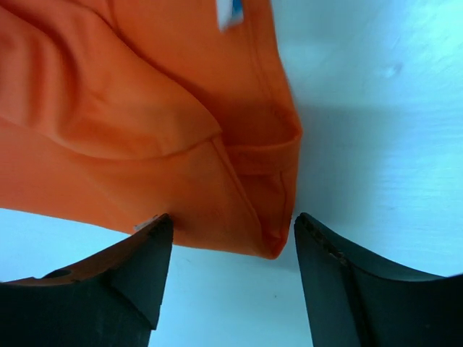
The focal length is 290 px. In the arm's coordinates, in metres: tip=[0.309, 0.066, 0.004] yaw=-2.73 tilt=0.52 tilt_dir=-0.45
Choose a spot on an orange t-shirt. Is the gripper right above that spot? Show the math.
Orange t-shirt: pixel (142, 112)
Going straight down, the gripper lands at: (234, 216)
Gap right in the picture ≈ -0.046 m
Gap up in the picture ≈ 0.053 m
Picture right, in the arm's axes = (cos(yaw), sin(yaw)) = (cos(-2.73), sin(-2.73)) = (-0.916, -0.400)
Picture up, in the arm's axes = (-sin(yaw), cos(yaw)) = (0.400, -0.916)
Move = gap right × picture right + gap up × picture up = -0.046 × (-0.916, -0.400) + 0.053 × (0.400, -0.916) = (0.063, -0.030) m
New position = tip + move = (0.309, 0.066) + (0.063, -0.030) = (0.372, 0.036) m
Distance to move = √(0.063² + (-0.030)²) = 0.070 m
Lined up (within 0.02 m)? 0.070 ≥ 0.02, so no
